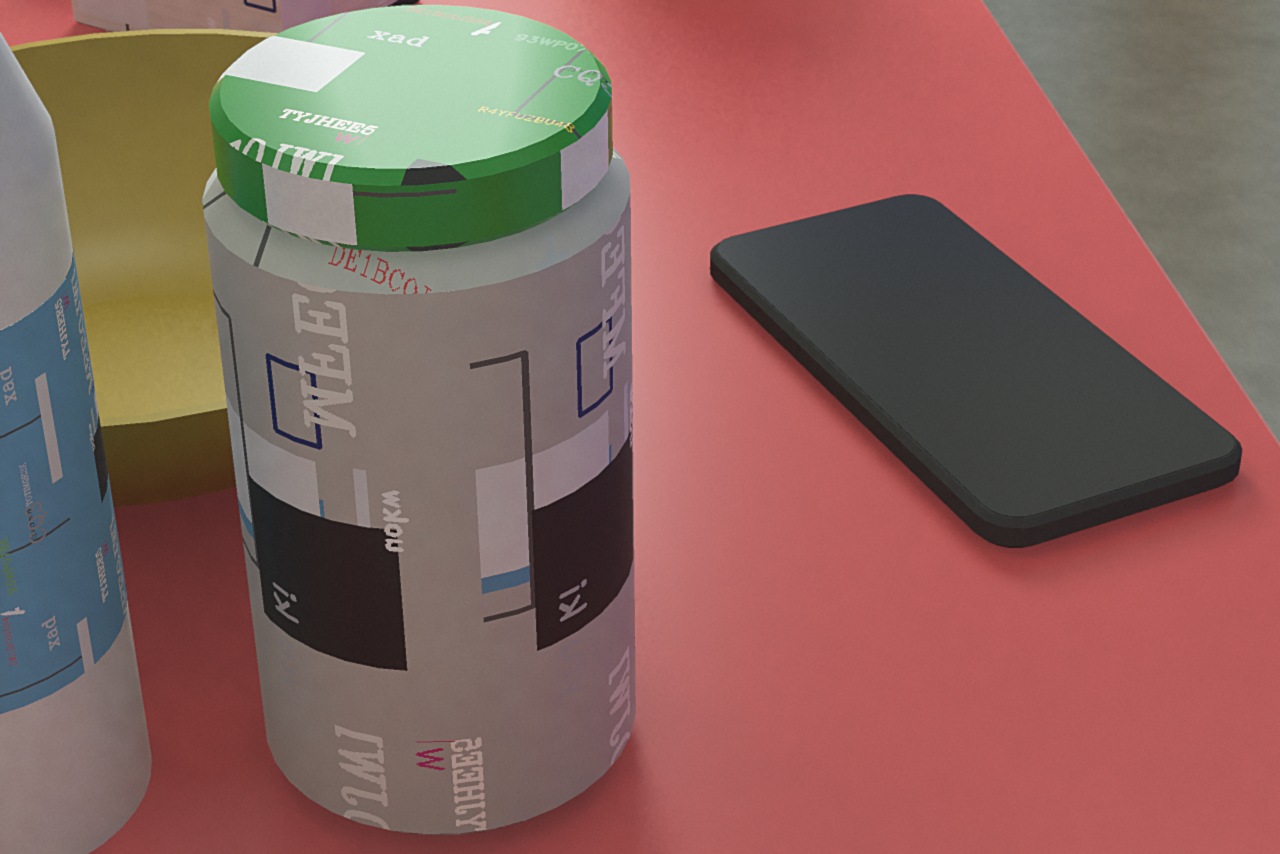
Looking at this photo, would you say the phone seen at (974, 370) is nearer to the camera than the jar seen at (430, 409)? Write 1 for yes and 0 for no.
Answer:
0
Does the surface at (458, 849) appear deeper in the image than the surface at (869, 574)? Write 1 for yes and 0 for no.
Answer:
0
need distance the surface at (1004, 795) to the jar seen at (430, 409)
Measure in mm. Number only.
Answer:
146
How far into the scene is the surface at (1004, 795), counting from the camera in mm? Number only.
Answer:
470
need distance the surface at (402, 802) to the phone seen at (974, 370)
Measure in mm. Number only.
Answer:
201
